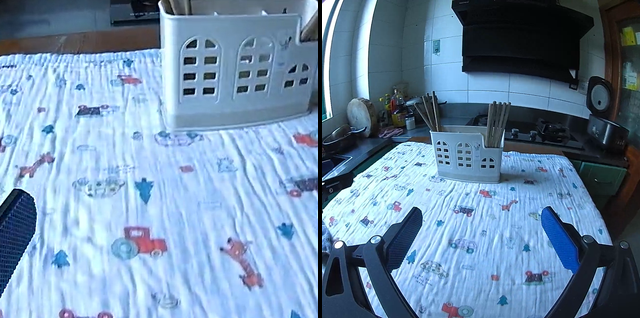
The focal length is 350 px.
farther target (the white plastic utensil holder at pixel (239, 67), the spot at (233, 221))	white plastic utensil holder at pixel (239, 67)
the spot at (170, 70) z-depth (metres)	0.37
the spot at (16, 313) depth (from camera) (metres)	0.25
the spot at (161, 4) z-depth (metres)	0.34
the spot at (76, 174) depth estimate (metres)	0.36
